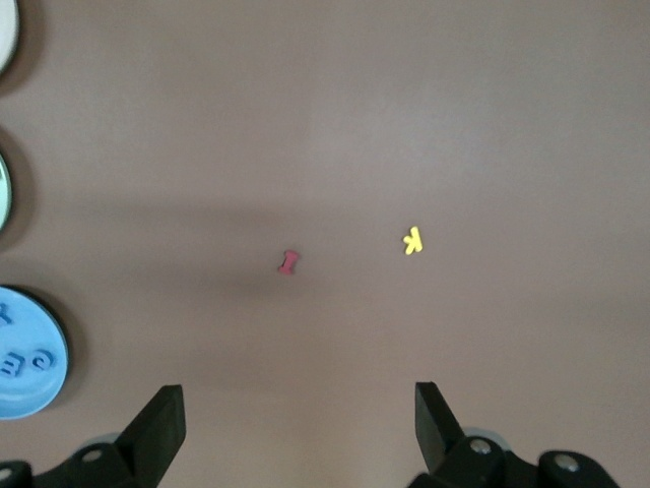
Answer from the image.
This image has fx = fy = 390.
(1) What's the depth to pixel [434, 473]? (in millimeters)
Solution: 91 millimeters
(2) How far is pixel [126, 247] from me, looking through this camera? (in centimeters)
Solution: 53.2 centimeters
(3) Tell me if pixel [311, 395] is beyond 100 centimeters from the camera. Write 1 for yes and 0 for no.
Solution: 0
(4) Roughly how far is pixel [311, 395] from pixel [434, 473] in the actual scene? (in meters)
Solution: 0.506 meters
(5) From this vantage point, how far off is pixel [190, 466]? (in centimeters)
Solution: 59.2 centimeters
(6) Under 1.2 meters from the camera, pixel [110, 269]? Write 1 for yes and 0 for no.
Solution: 1
